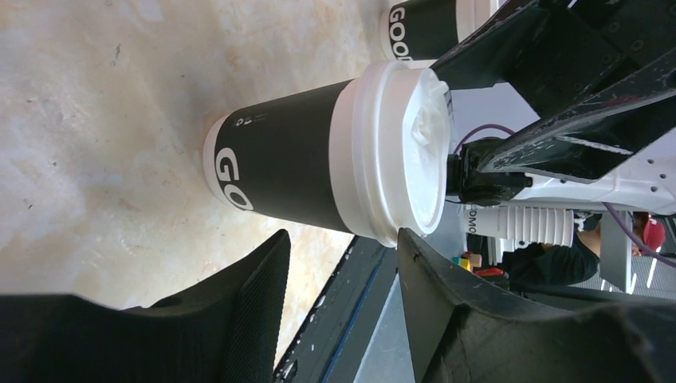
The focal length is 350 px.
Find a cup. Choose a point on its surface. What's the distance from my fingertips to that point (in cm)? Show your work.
Where the fingertips would meet: pixel (343, 236), depth ≈ 14.9 cm
Cup: pixel (324, 157), depth ≈ 14.9 cm
Ahead = object depth - fingertip depth = 14.9 - 14.9 = 0.0 cm
Right of the fingertips ≈ -0.8 cm
Down from the fingertips ≈ -3.4 cm
Total distance = sqrt(ahead^2 + right^2 + down^2) = sqrt(0.0^2 + (-0.8)^2 + (-3.4)^2) = 3.5 cm
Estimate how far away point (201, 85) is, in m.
0.20
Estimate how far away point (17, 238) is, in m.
0.13
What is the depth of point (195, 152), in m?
0.20
